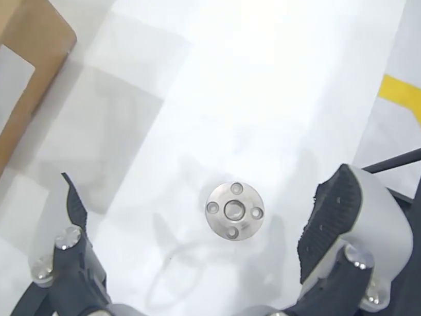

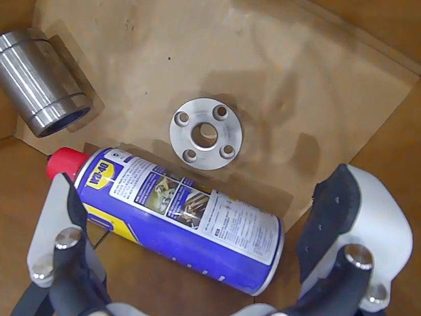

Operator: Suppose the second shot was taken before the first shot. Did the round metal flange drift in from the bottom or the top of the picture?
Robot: the top
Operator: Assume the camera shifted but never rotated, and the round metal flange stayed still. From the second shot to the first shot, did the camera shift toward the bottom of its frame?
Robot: no
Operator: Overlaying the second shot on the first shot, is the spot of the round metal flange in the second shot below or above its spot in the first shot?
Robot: above
